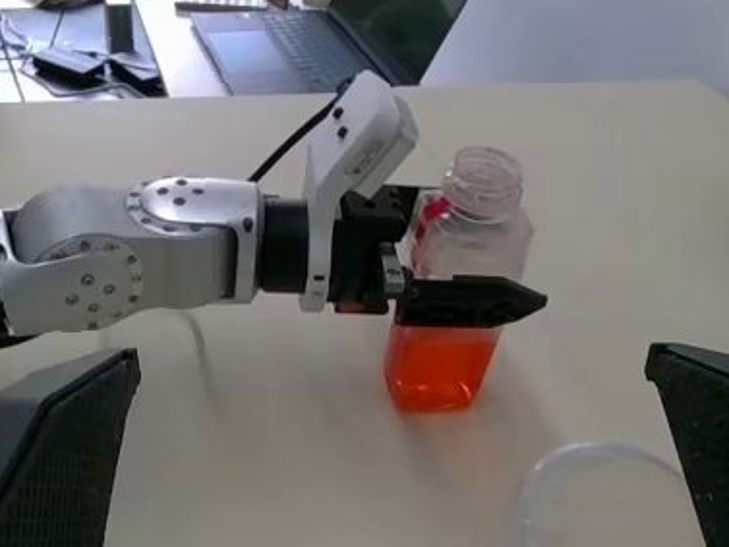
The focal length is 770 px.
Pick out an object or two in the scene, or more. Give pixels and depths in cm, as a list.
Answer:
- bottle (451, 265): 37.5 cm

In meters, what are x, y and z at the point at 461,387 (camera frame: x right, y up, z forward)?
(0.055, -0.066, 0.444)

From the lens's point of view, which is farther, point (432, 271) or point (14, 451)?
point (432, 271)

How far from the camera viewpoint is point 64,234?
32.2 cm

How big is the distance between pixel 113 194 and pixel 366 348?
19.9 cm

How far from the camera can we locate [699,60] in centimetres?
90.2

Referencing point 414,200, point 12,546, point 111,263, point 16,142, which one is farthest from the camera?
point 16,142

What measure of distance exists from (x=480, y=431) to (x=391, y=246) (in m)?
0.14

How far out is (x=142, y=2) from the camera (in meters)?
1.25

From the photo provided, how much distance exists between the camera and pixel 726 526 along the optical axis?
0.286 feet

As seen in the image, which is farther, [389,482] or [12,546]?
[389,482]

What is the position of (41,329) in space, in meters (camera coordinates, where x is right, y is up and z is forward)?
(-0.149, -0.026, 0.343)

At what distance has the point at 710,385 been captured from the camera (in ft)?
0.30

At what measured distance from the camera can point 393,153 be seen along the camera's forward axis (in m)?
0.34

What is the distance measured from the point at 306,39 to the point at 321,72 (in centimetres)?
11.3

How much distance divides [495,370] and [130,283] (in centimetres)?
24.4

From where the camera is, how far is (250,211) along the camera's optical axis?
0.36 m

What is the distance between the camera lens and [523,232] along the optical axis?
0.38 metres
